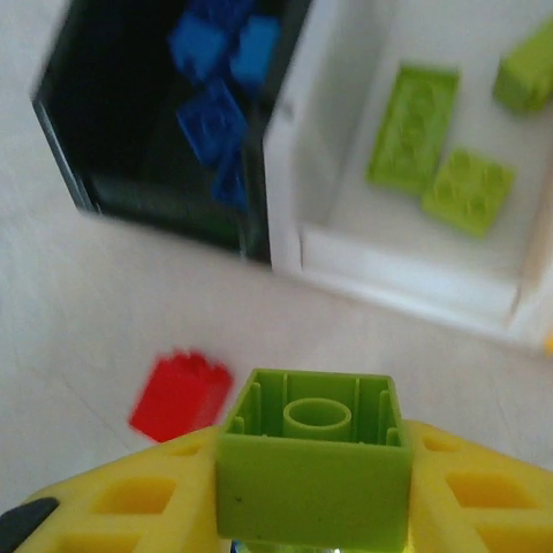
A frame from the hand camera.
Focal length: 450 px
Q1. Toward the green brick at x=404, y=160: must the lime brick at x=543, y=66 shift left or right in the frame?
A1. left

Q2. Direction check: does moving the blue brick at x=212, y=121 to the lime brick at x=543, y=66 mean going left or right in the image?
A2. right

Q3. Does the green brick at x=404, y=160 measure under 10 millimetres across?
A3. no

Q4. Given a maximum jaw aperture of 50 millimetres, is the blue brick at x=212, y=121 too wide to be grasped between the jaws?
A4. no

